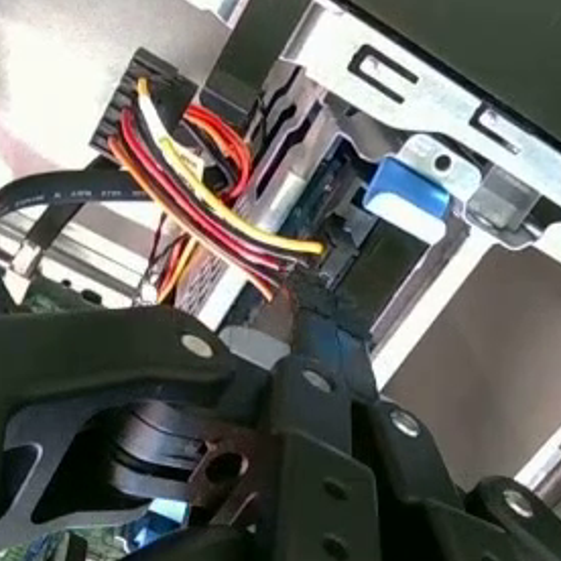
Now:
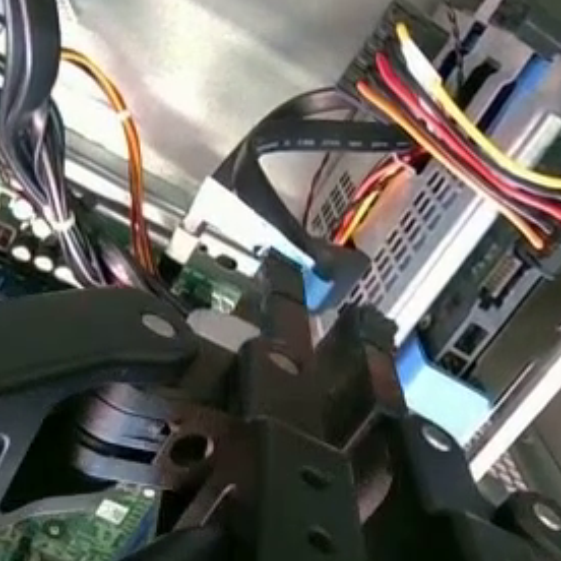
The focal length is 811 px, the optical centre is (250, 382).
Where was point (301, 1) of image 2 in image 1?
[148, 36]
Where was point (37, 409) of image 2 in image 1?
on the gripper
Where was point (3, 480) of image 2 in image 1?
on the gripper
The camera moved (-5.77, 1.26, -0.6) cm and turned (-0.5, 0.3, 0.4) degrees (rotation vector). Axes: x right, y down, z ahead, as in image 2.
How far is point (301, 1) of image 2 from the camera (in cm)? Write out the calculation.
Same point in image 1: (148, 36)
Lens distortion: small
Without the rotation = (148, 36) rotated by (0.5, -0.3, -0.4) degrees = (141, 28)
Shift in x = 141 - 301 = -160 px
Pixels from centre = 141 - 250 = -109 px
Depth = (focal length × move right - pixels from centre × move ahead) / shift = (811 × (-5.77) - (-109) × (-0.6)) / (-160) = (-4679.47 - 65.4) / (-160) = -4744.87 / (-160) = 29.7 cm
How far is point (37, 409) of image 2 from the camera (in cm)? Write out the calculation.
Same point in image 1: it moves with the camera, so can't triangulate
Estimated depth ≈ 9.3 cm
